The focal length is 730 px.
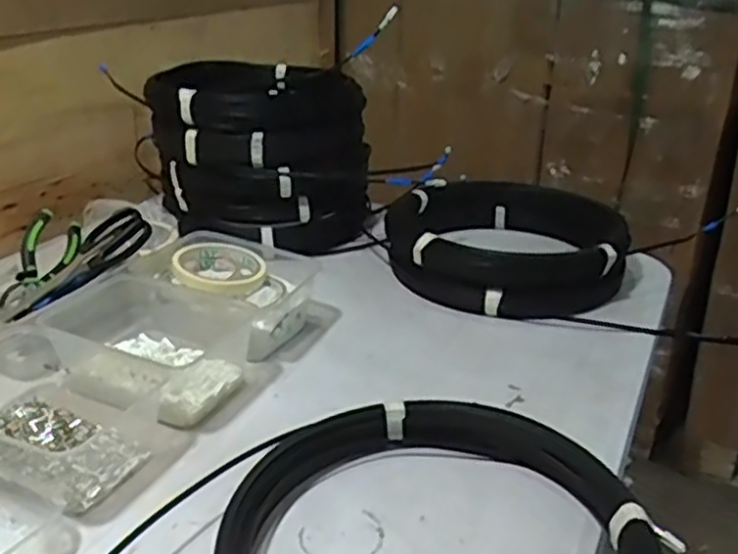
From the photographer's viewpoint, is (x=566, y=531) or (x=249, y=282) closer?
(x=566, y=531)

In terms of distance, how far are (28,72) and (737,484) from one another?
5.125ft

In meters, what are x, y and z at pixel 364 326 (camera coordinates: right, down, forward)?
(-0.005, 0.052, 0.775)

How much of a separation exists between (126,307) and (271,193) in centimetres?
22.3

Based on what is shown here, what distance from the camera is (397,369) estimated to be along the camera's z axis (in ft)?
2.28

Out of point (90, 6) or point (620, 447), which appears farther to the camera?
point (90, 6)

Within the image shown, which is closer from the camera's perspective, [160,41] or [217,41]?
[160,41]

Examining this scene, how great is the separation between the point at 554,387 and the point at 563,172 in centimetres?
95.4

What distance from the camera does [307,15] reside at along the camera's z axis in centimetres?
158.8

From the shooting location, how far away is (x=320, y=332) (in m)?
0.77

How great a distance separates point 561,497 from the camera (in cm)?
54.7

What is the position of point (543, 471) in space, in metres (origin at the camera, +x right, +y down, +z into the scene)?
(0.134, 0.149, 0.564)

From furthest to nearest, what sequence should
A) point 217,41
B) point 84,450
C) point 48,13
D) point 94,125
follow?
point 217,41, point 94,125, point 48,13, point 84,450

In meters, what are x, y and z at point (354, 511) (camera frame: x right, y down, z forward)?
(-0.010, 0.171, 0.535)

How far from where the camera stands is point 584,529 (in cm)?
51.7

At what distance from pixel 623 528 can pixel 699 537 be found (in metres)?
1.16

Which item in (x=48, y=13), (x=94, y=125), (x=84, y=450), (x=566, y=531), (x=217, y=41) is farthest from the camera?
(x=217, y=41)

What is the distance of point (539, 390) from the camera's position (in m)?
0.66

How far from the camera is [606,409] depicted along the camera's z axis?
665 millimetres

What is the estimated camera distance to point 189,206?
0.91m

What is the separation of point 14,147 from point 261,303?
1.814 feet

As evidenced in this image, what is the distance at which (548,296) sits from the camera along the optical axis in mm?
772

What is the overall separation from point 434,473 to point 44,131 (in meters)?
0.83
